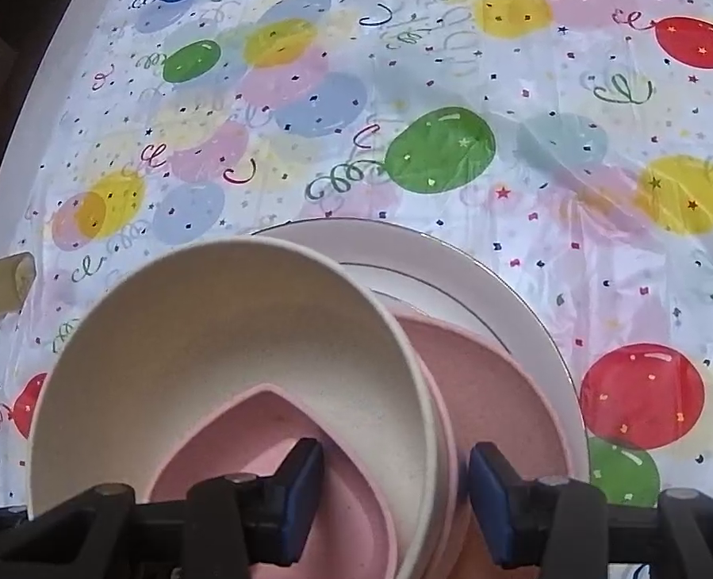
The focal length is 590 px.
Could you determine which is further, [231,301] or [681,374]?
[681,374]

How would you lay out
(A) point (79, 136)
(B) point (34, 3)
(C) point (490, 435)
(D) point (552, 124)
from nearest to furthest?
(C) point (490, 435), (D) point (552, 124), (A) point (79, 136), (B) point (34, 3)

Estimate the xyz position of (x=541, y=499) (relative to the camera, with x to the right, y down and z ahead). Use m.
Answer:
(0.032, 0.036, 0.094)

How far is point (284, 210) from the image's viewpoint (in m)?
0.288

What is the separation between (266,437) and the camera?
15.4cm

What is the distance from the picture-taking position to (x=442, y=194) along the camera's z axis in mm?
262

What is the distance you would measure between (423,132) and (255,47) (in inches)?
5.32

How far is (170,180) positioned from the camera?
1.058 ft

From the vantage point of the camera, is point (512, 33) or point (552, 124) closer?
point (552, 124)

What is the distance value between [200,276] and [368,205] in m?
0.138

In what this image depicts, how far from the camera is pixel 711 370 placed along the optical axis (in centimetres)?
19.7

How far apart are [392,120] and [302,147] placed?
1.91 inches

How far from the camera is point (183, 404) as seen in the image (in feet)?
0.532

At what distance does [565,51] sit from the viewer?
269mm

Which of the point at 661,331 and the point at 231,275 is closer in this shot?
the point at 231,275

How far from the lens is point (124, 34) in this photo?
40.3 cm

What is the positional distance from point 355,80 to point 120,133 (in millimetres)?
161

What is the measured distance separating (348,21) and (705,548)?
1.073 ft

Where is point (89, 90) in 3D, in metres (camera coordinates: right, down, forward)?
(-0.198, -0.148, 0.387)

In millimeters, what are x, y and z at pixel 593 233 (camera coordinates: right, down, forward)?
(98, -24, 232)

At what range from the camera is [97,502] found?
0.280ft

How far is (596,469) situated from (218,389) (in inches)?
5.44

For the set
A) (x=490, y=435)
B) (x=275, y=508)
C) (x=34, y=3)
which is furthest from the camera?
(x=34, y=3)
